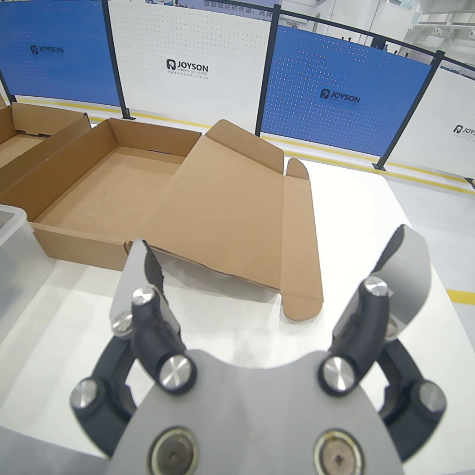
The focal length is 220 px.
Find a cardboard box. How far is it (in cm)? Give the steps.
Position in the image: (214, 200)
Edge pixels: (40, 163), (315, 234)
Span in pixels = √((315 - 40)² + (234 - 163)²) = 284 px
True span ≈ 48.1 cm
Distance = focal length · true span / span in pixels = 220 · 48.1 / 284 = 37.3 cm
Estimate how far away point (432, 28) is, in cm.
209.7
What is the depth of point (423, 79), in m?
1.826
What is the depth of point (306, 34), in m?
1.727
